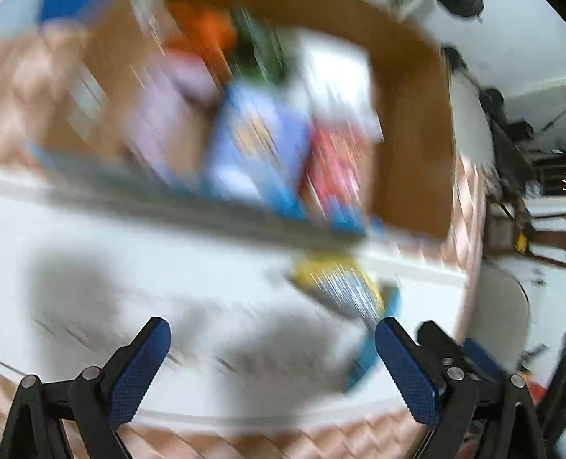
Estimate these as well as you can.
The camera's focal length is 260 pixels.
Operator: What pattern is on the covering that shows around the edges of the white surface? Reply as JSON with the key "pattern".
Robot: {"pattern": "checkered"}
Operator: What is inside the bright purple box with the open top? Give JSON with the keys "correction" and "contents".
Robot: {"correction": "The open box is brown, not bright purple.", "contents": "Several blurry items, including blue, red, white, lilac, orange and dark green ones"}
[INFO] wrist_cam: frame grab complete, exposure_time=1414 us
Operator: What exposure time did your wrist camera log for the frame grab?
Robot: 1414 us
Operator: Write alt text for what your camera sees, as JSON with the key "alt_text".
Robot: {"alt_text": "Blurry view past two black gripper fingers of an open brown box holding colorful items, with a yellow item and a blue-green item on the white surface in front of it."}
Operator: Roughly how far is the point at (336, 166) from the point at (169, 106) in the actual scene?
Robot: 154 millimeters
